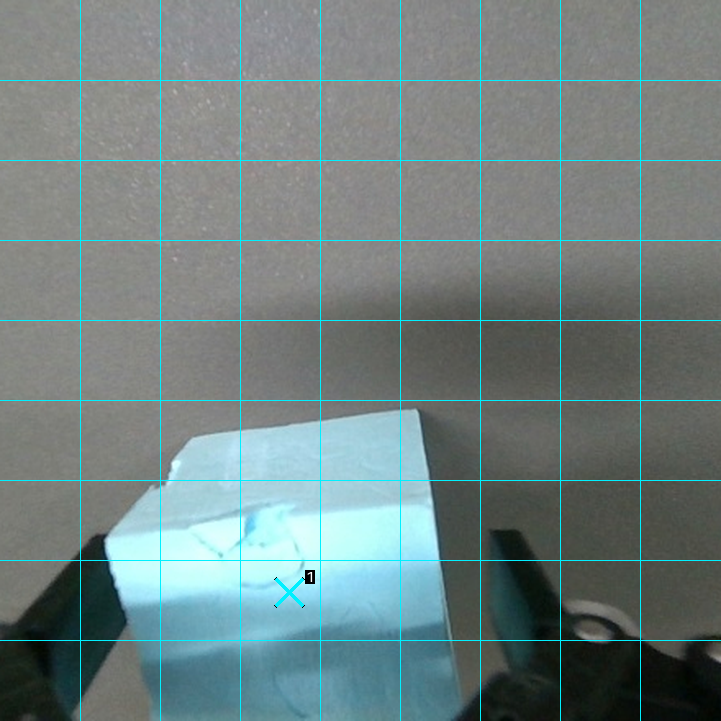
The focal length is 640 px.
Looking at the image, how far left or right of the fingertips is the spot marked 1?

0.1cm left.

